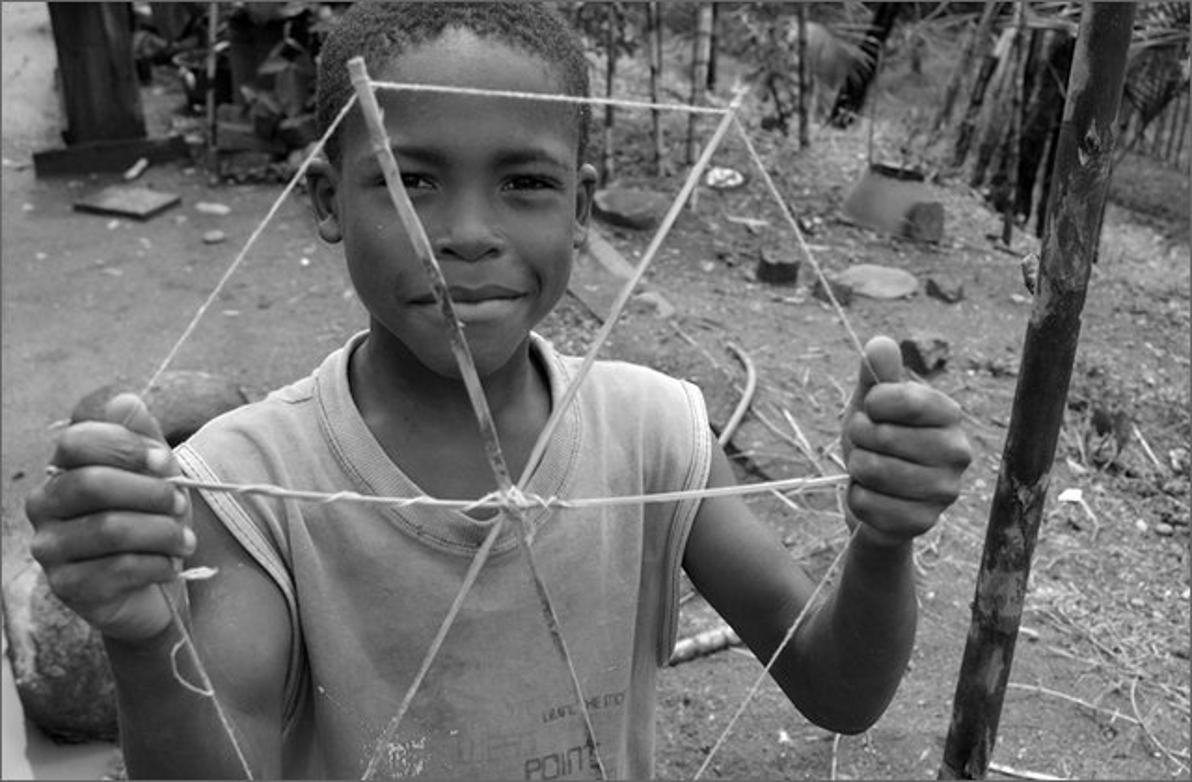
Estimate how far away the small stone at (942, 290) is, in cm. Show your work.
Opposite edges: (925, 283), (964, 297)
Actual size ≈ 14.0 cm
Size in the image = √((964 − 925)² + (297 − 283)²) = 41 px
Focal length ≈ 1230 px
Distance = focal length × actual size / size in the image = 1230 × 14.0 / 41 = 420.0 cm
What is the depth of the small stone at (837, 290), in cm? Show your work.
Opposite edges: (811, 288), (853, 296)
Actual size ≈ 14.0 cm
Size in the image = √((853 − 811)² + (296 − 288)²) = 43 px
Distance = focal length × actual size / size in the image = 1230 × 14.0 / 43 = 400.5 cm
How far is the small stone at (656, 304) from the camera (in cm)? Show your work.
Opposite edges: (641, 292), (673, 316)
Actual size ≈ 12.0 cm
Size in the image = √((673 − 641)² + (316 − 292)²) = 40 px
Distance = focal length × actual size / size in the image = 1230 × 12.0 / 40 = 369.0 cm
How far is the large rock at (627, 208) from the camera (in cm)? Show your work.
Opposite edges: (593, 201), (666, 213)
Actual size ≈ 26.4 cm
Size in the image = √((666 − 593)² + (213 − 201)²) = 74 px
Distance = focal length × actual size / size in the image = 1230 × 26.4 / 74 = 438.8 cm
